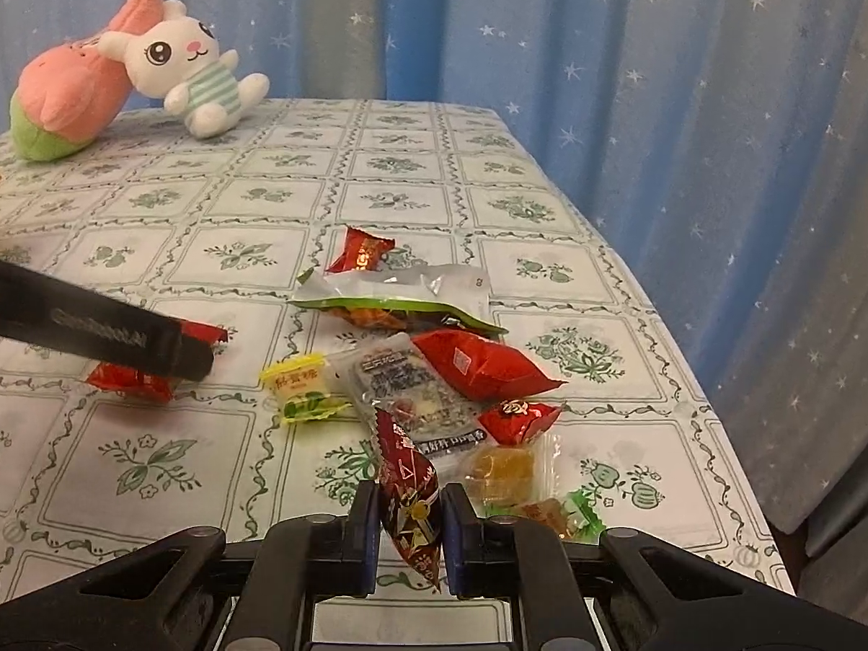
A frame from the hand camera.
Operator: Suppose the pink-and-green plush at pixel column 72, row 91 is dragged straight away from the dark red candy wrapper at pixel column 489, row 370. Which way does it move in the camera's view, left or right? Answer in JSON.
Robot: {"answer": "left"}
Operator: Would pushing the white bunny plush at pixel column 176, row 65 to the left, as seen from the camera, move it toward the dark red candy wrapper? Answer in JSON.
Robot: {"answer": "no"}
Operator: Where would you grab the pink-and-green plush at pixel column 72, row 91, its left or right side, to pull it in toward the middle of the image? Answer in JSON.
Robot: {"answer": "right"}
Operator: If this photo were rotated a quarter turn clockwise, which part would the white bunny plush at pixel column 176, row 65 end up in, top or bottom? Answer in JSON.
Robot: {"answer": "top"}
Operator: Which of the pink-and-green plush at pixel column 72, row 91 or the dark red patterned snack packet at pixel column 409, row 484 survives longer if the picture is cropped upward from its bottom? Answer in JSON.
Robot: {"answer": "the pink-and-green plush"}
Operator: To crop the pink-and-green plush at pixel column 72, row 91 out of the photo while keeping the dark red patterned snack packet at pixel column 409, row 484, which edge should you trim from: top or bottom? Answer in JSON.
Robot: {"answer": "top"}
